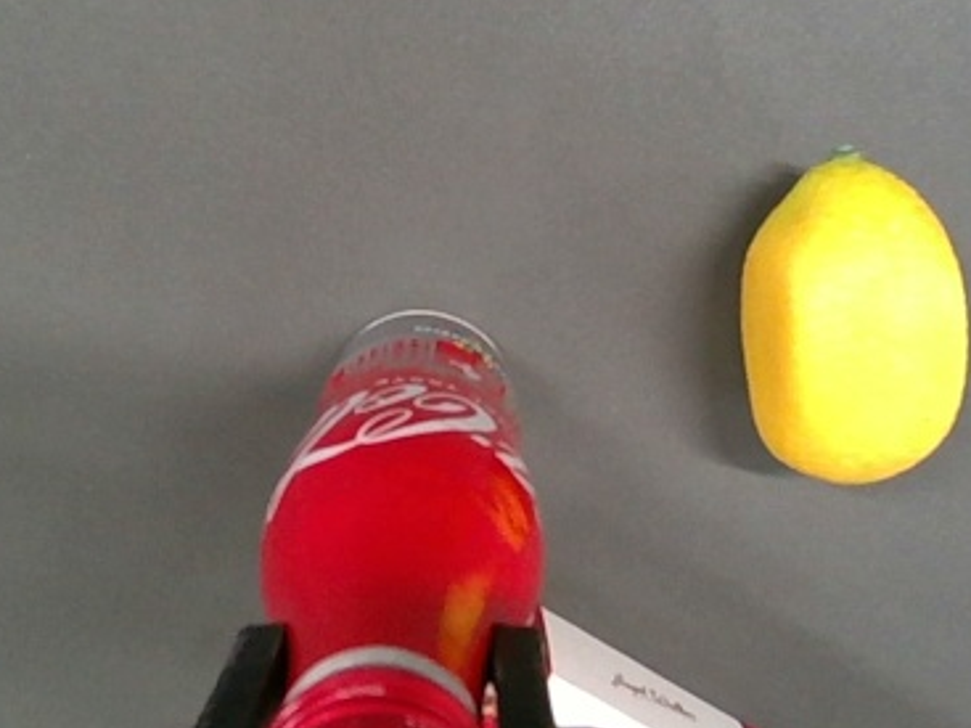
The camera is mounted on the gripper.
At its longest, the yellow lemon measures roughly 8 centimeters.
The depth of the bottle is 17 centimeters.
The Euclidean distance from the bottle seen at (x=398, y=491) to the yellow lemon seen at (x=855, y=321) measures 13 centimeters.
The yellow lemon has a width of 5 centimeters.
